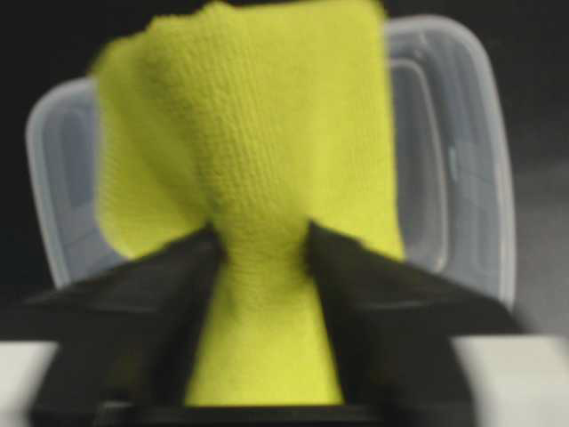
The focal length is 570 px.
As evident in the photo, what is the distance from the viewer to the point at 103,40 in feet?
0.97

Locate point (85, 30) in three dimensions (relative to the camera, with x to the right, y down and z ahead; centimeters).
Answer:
(-9.9, -9.4, 29.5)

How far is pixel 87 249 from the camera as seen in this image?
0.994 ft

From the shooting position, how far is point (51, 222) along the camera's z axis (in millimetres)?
291

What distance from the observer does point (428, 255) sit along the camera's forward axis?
313 millimetres

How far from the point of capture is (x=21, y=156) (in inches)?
12.35

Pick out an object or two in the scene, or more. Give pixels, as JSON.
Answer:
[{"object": "clear container", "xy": [485, 160]}, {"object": "yellow towel", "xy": [258, 151]}]

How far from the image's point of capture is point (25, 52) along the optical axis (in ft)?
0.98

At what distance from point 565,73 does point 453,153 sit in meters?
0.07

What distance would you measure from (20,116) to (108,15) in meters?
0.07

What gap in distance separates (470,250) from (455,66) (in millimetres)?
99

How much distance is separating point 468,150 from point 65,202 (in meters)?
0.21

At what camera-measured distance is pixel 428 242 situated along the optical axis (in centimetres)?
31.1

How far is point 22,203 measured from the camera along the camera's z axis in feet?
1.04

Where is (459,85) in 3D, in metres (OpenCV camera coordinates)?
(0.093, -0.063, 0.285)
